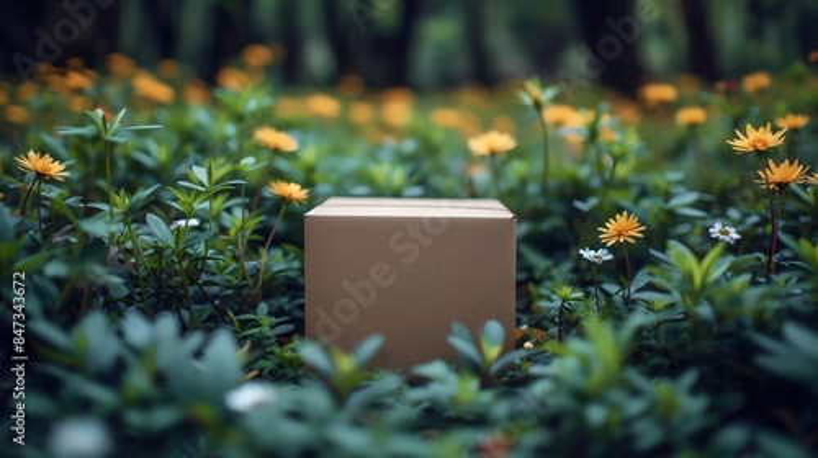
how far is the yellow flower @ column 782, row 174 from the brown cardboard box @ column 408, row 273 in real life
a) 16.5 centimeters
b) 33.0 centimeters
b

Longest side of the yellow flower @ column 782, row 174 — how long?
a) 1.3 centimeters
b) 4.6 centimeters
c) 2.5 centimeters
b

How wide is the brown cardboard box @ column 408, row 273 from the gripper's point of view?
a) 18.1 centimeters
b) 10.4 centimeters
a

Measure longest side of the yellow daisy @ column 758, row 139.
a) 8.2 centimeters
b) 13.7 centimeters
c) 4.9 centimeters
c

